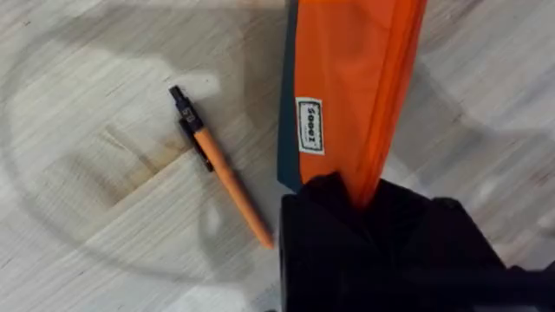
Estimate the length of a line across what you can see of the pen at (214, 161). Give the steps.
Actual size ≈ 14.3 cm
Edges: (171, 89), (267, 247)
Apparent size = √((267 − 171)² + (247 − 89)²) = 185 px
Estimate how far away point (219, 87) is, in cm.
22.5
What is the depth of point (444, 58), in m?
0.27
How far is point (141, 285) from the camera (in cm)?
24.4
